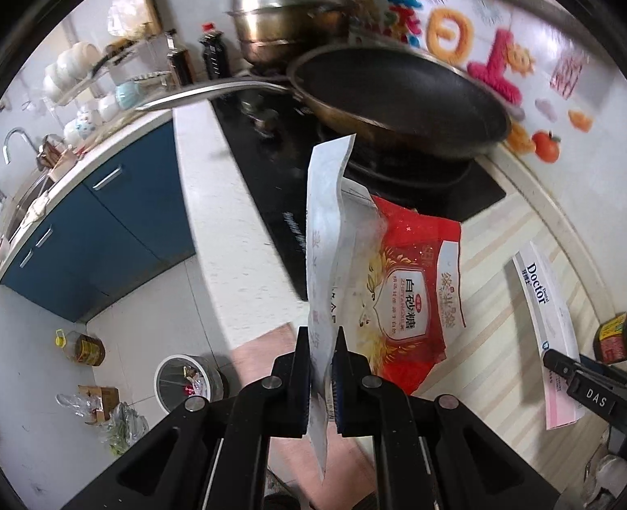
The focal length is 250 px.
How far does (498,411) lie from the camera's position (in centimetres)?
18.5

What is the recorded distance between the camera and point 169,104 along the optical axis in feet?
0.80

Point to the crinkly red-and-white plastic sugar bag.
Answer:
[402,293]

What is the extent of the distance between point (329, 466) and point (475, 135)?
1.415ft

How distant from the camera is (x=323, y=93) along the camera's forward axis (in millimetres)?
296

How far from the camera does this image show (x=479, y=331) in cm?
23.5

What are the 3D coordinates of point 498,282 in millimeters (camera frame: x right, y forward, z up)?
(245, 263, -33)

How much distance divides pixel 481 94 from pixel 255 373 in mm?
502

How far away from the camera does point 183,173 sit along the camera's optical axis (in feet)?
1.31

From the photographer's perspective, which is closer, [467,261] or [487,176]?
[467,261]

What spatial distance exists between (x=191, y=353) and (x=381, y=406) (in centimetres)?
115.9

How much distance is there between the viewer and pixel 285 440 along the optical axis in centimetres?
20.2

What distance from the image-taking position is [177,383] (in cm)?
77.3

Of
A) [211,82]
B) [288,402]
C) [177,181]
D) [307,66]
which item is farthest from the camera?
[177,181]

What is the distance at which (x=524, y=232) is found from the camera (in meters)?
0.30

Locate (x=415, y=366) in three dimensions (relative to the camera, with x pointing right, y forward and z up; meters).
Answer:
(0.076, 0.162, -0.083)

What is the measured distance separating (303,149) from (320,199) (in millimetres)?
336
